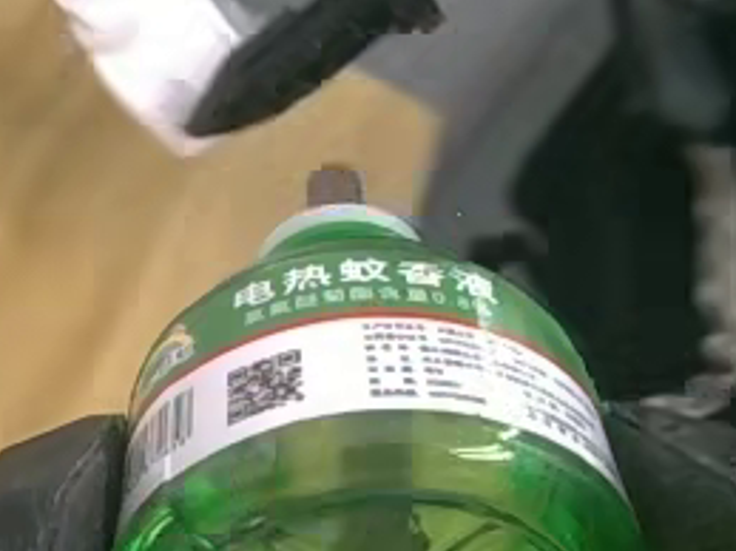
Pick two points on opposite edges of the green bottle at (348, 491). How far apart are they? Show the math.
Physical span ≈ 3.9 cm
Edges: (130, 463), (634, 529)
Span in pixels = √((634 − 130)² + (529 − 463)²) = 508 px
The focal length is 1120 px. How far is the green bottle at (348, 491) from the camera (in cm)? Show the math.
Depth = focal length × physical span ÷ span in pixels = 1120 × 3.9 ÷ 508 = 8.6 cm
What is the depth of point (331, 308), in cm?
8.9
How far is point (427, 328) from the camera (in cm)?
8.6
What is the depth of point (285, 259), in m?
0.10
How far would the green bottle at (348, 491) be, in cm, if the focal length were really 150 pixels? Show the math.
Depth = focal length × physical span ÷ span in pixels = 150 × 3.9 ÷ 508 = 1.2 cm
